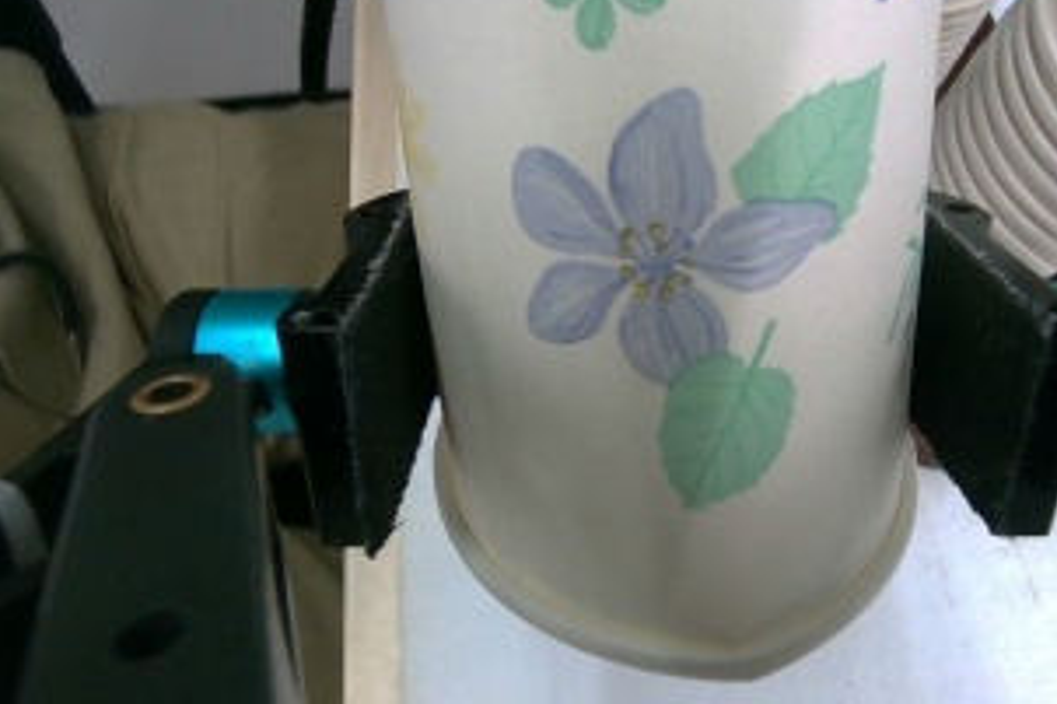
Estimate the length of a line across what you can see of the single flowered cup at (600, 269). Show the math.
True span ≈ 5.5 cm
Opposite edges: (425, 269), (915, 269)
Apparent span = 915 − 425 = 490 px
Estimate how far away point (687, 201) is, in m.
0.071
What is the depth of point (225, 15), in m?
1.095
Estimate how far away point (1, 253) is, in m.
0.284
